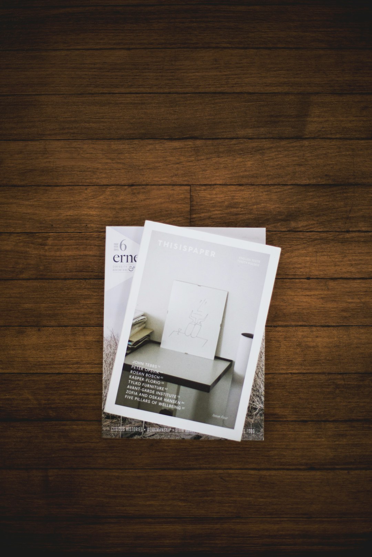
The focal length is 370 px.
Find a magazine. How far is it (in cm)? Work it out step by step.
Pixel: (190, 331)
Opposite edges: (172, 430), (209, 232)
Apparent size = √((209 − 172)² + (430 − 232)²) = 201 px
Real size ≈ 28.0 cm
Depth = focal length × real size / apparent size = 370 × 28.0 / 201 = 51.5 cm
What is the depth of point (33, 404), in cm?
52.6
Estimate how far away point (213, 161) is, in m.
0.534
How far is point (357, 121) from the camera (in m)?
0.541
